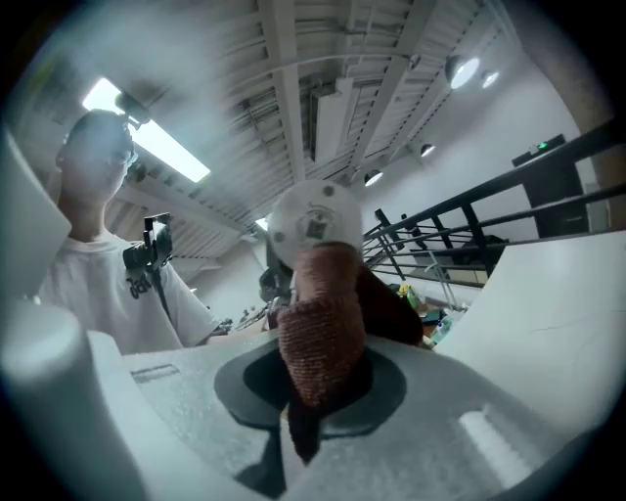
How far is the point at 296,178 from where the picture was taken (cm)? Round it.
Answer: Roughly 296 cm.
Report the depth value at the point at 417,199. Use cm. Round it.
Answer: Depth: 456 cm.
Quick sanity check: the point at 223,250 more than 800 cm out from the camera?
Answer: no
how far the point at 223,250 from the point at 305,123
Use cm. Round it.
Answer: About 424 cm.
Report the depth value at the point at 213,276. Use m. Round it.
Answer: Depth: 4.50 m.
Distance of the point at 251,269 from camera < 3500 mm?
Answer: no
